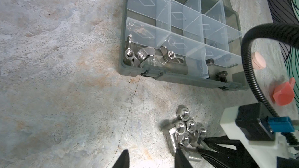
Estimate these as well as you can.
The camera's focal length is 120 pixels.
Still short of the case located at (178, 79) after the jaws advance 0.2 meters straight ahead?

No

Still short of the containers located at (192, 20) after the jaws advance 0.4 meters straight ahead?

No

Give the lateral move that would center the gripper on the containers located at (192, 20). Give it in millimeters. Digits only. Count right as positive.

90

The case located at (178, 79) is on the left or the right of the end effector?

right

